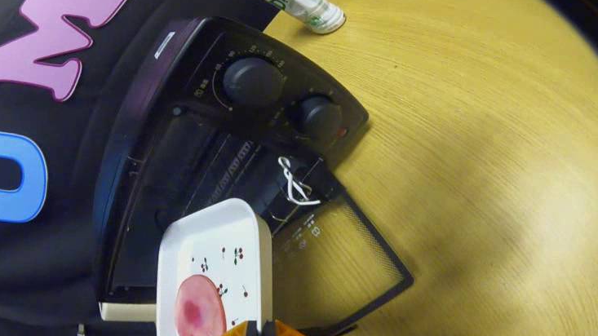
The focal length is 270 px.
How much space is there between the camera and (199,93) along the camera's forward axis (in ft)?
0.491

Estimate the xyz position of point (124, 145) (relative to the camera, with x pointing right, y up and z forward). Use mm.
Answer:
(-122, 24, 162)

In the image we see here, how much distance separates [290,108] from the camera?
0.193m

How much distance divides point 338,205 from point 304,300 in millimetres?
122

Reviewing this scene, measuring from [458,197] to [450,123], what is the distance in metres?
0.077

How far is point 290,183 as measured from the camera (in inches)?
9.16

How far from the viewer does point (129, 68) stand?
0.495 meters

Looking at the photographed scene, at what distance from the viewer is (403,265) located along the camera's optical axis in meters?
0.194

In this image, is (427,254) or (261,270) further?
(427,254)

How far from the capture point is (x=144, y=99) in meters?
0.151

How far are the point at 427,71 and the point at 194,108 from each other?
9.07 inches

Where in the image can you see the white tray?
[218,251]

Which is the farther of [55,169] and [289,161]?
[55,169]

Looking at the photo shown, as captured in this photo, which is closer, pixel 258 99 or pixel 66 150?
pixel 258 99

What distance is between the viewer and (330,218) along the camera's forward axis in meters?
0.271

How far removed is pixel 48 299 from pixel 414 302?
3.274 feet

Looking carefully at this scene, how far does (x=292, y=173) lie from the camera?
0.238 meters

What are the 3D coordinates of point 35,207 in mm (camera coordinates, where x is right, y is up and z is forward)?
(-709, -75, 454)
